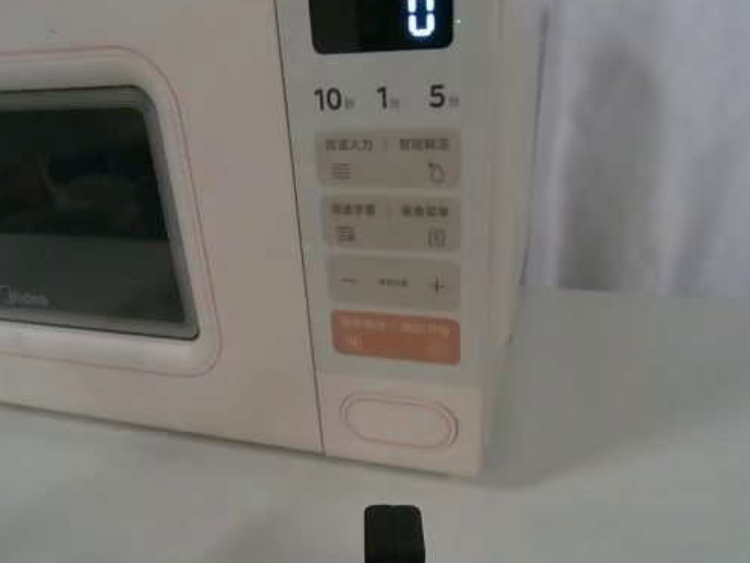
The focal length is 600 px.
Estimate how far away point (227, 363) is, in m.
0.302
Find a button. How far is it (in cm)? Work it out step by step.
Position in the image: (384, 420)
Endpoints: (344, 415), (456, 428)
Size in pixels = √((456 - 344)² + (428 - 415)²) = 113 px
Physical size ≈ 5.4 cm
Distance = focal length × physical size / size in pixels = 600 × 5.4 / 113 = 28.7 cm
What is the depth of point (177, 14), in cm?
22.9
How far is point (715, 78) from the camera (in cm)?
47.6
